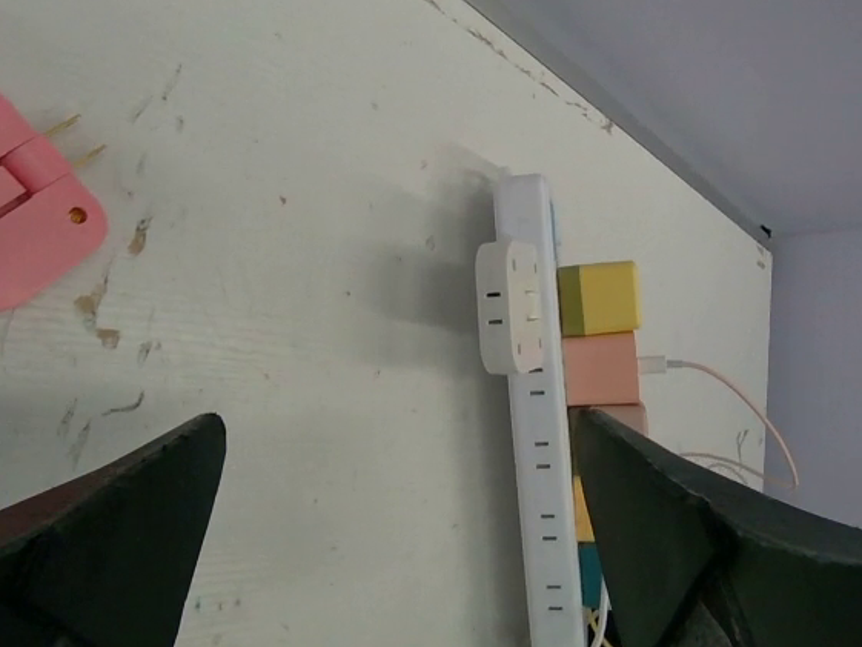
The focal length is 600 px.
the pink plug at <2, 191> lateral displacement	131 mm left.
